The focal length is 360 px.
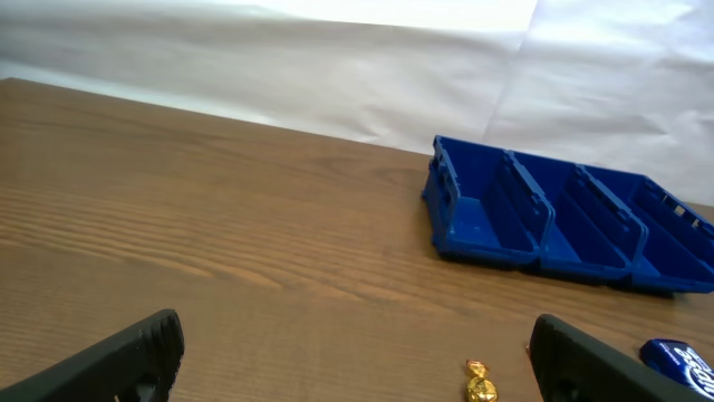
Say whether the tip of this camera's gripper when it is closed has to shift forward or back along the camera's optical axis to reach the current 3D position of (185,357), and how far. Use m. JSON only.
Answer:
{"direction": "forward", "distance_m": 0.154}

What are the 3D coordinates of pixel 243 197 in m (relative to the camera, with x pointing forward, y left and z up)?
(0.425, 0.126, 0.006)

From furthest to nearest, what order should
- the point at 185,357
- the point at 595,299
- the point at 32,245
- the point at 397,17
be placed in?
1. the point at 397,17
2. the point at 595,299
3. the point at 32,245
4. the point at 185,357

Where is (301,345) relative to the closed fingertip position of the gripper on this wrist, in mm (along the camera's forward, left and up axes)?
(180, 38, -74)

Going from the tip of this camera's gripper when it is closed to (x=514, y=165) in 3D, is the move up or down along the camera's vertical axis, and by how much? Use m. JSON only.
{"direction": "up", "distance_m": 0.080}

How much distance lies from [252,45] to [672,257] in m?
0.621

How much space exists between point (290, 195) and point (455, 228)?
0.678ft

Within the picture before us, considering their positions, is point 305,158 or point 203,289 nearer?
point 203,289

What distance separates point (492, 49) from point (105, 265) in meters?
0.562

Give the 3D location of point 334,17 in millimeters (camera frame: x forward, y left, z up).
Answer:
(530, 24, 272)

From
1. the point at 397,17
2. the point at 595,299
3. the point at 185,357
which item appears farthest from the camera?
the point at 397,17

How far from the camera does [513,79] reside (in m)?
0.563

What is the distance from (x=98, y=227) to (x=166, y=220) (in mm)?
58

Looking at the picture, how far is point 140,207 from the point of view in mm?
376

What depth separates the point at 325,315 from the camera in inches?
12.02

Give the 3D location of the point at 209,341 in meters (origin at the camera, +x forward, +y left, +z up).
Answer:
(0.265, 0.104, -0.103)

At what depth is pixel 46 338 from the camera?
0.802ft

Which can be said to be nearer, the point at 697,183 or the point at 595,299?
the point at 595,299

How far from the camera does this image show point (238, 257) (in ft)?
1.123

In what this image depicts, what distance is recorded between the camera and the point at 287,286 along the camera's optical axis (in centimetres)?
32.4

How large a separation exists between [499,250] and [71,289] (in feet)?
1.264

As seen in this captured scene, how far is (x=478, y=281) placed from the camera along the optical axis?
1.233ft

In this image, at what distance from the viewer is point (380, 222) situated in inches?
17.11

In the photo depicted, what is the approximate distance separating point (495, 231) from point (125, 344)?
0.439 m

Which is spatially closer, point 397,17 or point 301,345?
point 301,345

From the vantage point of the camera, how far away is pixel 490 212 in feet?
1.559

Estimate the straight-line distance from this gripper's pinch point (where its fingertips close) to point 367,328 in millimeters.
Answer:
217
